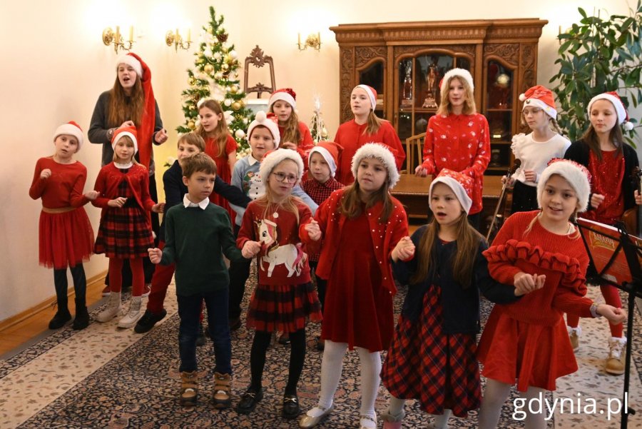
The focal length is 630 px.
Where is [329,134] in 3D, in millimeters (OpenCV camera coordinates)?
(103, -1008, 7941)

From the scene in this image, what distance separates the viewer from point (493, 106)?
716 centimetres

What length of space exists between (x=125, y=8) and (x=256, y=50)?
8.03ft

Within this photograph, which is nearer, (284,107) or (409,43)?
(284,107)

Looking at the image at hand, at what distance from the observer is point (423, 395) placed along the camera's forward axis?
2.33 meters

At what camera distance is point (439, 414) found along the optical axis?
2.33 metres

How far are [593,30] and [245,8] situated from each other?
13.5ft

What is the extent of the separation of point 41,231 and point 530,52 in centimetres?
540

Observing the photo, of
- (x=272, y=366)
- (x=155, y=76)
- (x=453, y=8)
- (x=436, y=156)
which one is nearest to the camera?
(x=272, y=366)

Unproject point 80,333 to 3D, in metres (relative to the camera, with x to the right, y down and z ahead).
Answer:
(-1.47, 0.73, 3.84)

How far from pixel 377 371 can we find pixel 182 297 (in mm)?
949

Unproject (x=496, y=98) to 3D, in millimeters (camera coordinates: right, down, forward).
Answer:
(1986, -1319, 7141)

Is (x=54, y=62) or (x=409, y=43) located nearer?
(x=54, y=62)

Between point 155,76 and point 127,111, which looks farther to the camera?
point 155,76

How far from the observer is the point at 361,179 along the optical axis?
2.60 metres

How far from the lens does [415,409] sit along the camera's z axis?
2881 mm

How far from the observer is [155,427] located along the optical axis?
2723 mm

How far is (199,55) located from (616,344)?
14.8ft

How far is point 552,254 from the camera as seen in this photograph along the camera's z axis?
2186 mm

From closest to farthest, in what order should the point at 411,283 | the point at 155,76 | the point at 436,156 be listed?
the point at 411,283
the point at 436,156
the point at 155,76

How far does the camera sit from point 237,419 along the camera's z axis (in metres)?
2.80

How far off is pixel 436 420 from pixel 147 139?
9.34 ft

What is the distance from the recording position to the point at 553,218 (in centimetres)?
228
